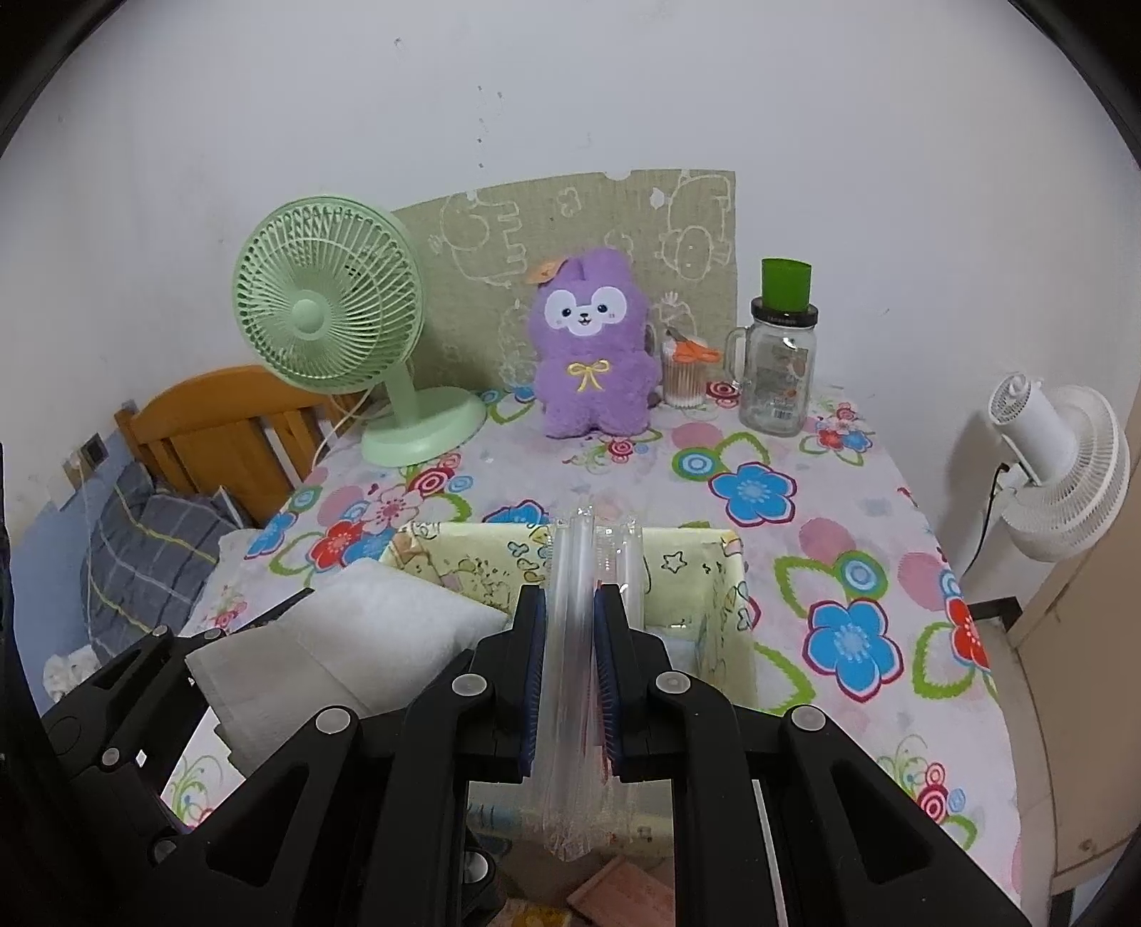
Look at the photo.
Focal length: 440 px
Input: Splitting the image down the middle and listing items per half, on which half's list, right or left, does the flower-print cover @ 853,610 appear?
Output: right
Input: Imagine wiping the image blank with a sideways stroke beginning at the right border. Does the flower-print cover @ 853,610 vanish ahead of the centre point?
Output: yes
